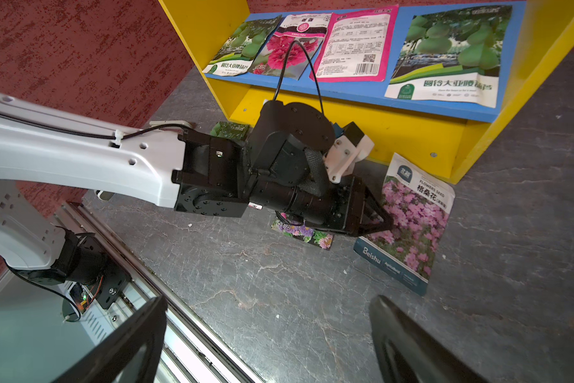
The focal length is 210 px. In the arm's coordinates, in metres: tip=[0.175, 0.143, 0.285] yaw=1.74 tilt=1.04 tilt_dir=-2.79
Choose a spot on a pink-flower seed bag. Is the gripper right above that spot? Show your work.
Pink-flower seed bag: at (412, 225)
Where the gripper would land: (319, 323)
Gap right in the image ≈ 0.159 m
Gap up in the image ≈ 0.122 m
Image right, in the arm's axes = (cos(yaw), sin(yaw)) = (cos(1.74), sin(1.74)) = (-0.168, 0.986)
Image up, in the arm's axes = (-sin(yaw), cos(yaw)) = (-0.986, -0.168)
Move = gap right × image right + gap up × image up = 0.159 × (-0.168, 0.986) + 0.122 × (-0.986, -0.168) = (-0.147, 0.136) m
Goal = tip + move = (0.175, 0.143) + (-0.147, 0.136) = (0.028, 0.279) m
Length of the move = √((-0.147)² + 0.136²) = 0.200 m
Lined up (within 0.02 m)? 0.200 ≥ 0.02, so no
